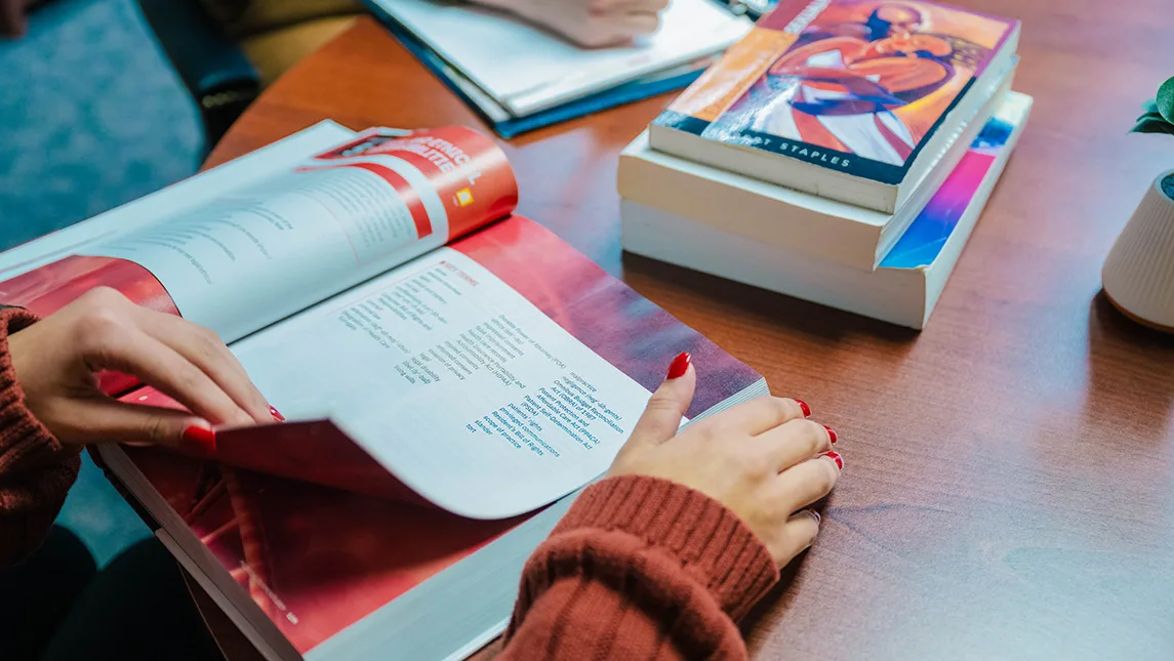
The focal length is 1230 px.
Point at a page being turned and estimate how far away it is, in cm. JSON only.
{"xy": [486, 371], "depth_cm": 57.9}
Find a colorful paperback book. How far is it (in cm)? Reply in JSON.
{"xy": [833, 280], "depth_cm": 63.3}
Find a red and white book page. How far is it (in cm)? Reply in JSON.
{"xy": [318, 225], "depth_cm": 63.1}
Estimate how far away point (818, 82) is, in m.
0.661
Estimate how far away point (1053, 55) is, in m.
0.830
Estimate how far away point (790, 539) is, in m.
0.518
